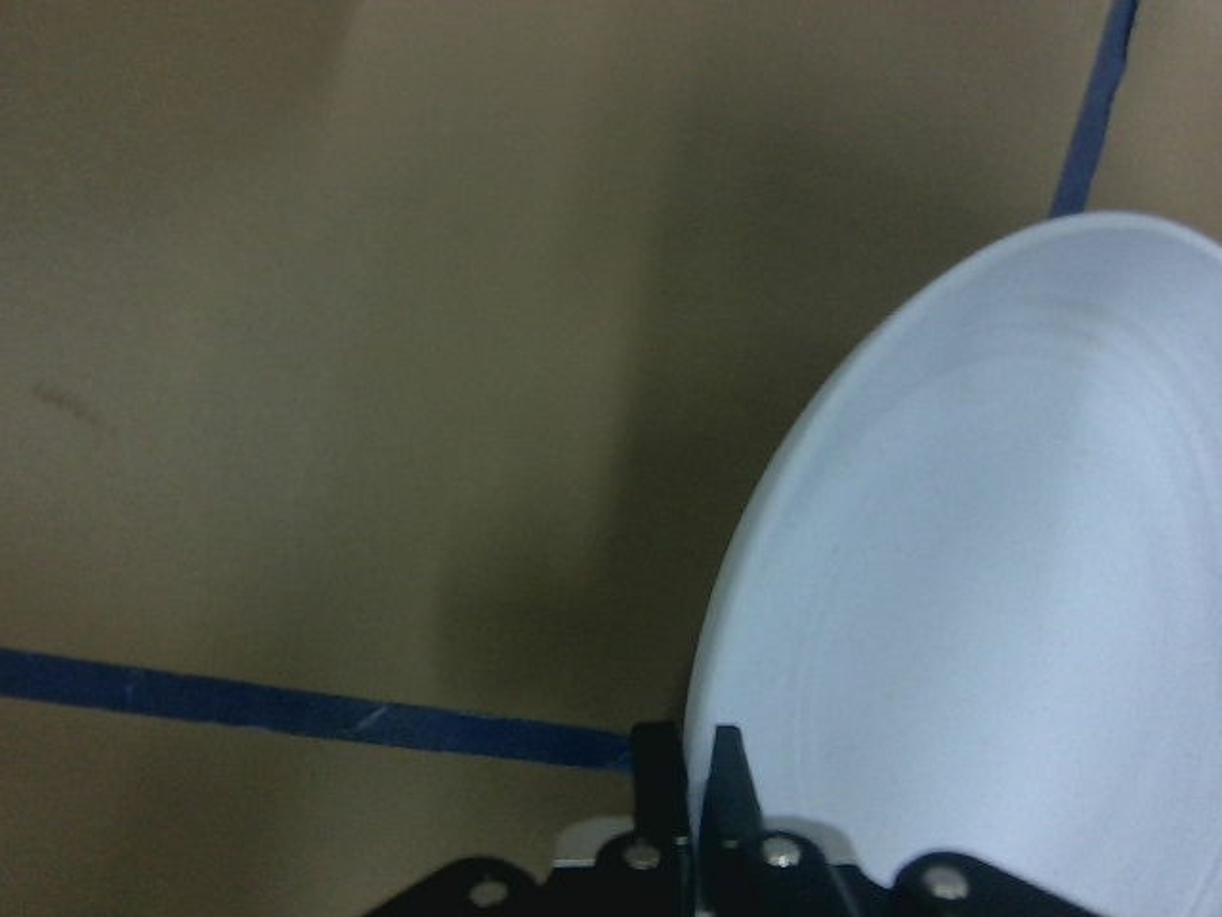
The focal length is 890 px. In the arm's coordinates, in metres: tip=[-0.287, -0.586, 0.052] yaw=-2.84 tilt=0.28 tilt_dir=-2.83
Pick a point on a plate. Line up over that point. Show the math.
Plate: pixel (961, 640)
Where the gripper would land: (608, 681)
Offset right in the picture ≈ 0.079 m
Offset up in the picture ≈ 0.009 m
Picture right, in the arm's axes = (cos(yaw), sin(yaw)) = (cos(-2.84), sin(-2.84)) = (-0.955, -0.297)
Picture up, in the arm's axes = (-sin(yaw), cos(yaw)) = (0.297, -0.955)
Move = offset right × picture right + offset up × picture up = 0.079 × (-0.955, -0.297) + 0.009 × (0.297, -0.955) = (-0.073, -0.032) m
Goal = tip + move = (-0.287, -0.586) + (-0.073, -0.032) = (-0.360, -0.618) m
Length of the move = √((-0.073)² + (-0.032)²) = 0.080 m
Lined up already (within 0.02 m)? 0.080 ≥ 0.02, so no
